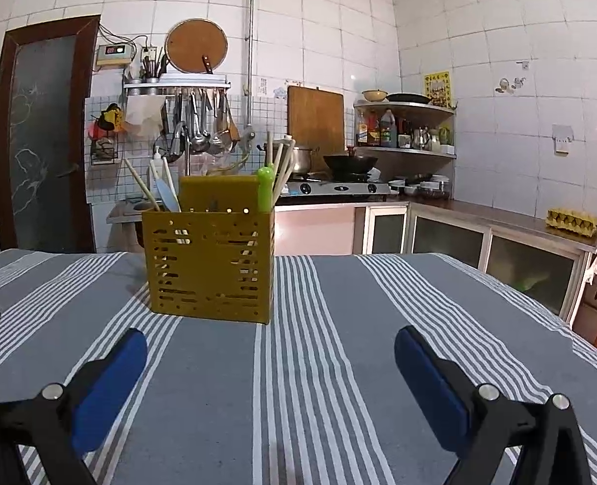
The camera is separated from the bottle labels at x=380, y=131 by 1.996 metres.
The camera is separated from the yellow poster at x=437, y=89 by 1.892 metres.
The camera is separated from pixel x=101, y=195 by 1.388 metres.
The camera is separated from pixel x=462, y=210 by 1.439 metres.
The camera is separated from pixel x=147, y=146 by 1.443 metres.
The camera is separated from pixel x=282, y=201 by 1.321 metres.
